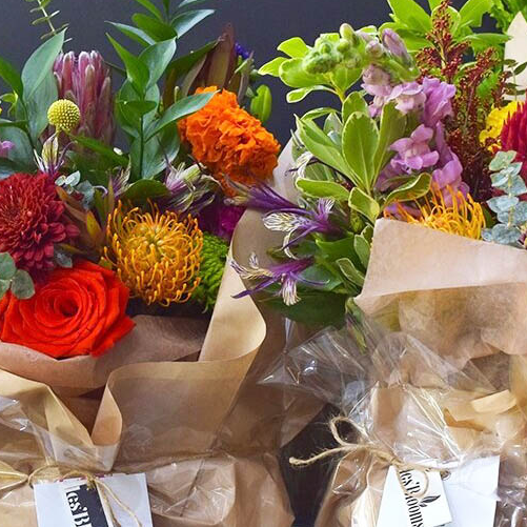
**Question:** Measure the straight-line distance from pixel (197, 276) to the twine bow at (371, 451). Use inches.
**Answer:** Somewhere around 7 in.

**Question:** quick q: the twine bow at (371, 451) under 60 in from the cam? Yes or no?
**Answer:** Yes

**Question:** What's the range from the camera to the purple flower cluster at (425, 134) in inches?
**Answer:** Somewhere near 43 in.

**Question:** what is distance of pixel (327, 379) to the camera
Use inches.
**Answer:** Depth: 47 in.

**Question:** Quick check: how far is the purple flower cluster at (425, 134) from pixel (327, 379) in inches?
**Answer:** ~8 in

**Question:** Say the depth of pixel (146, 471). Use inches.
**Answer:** The camera is 47 in from pixel (146, 471).

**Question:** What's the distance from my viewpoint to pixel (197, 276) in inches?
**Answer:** Its depth is about 46 in.

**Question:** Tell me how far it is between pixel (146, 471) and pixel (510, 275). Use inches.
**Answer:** Just about 12 in.

